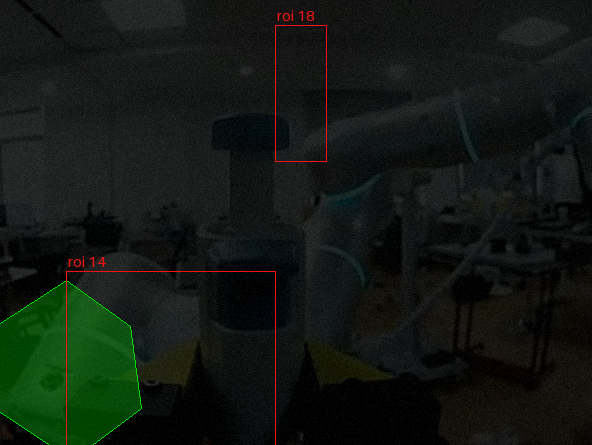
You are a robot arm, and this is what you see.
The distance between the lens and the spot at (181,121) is 5.01 meters.
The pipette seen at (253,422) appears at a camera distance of 0.10 meters.
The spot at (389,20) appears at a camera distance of 3.35 meters.
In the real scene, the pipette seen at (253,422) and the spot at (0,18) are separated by 3.49 meters, point to point.
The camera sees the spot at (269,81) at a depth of 4.87 meters.
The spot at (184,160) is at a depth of 5.04 meters.
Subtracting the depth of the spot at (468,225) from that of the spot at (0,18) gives -2.63 meters.
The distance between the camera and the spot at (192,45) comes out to 3.49 meters.
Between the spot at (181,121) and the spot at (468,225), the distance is 3.92 meters.
